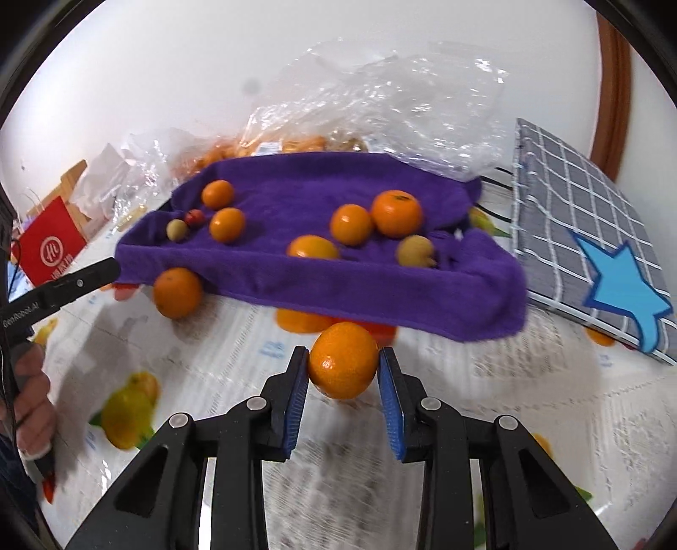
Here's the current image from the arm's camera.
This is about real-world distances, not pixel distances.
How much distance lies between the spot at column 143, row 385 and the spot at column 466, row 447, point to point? ~0.191 metres
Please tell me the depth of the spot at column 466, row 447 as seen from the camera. Somewhere near 0.056 metres.
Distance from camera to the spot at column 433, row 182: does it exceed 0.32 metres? no
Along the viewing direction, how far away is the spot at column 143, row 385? About 0.133 metres.
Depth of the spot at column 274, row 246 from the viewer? 0.219 metres or so.
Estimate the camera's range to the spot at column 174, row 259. I'd say 0.176 metres.
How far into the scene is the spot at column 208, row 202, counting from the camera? I'd say 0.266 metres.
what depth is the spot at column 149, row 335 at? Approximately 0.164 metres.
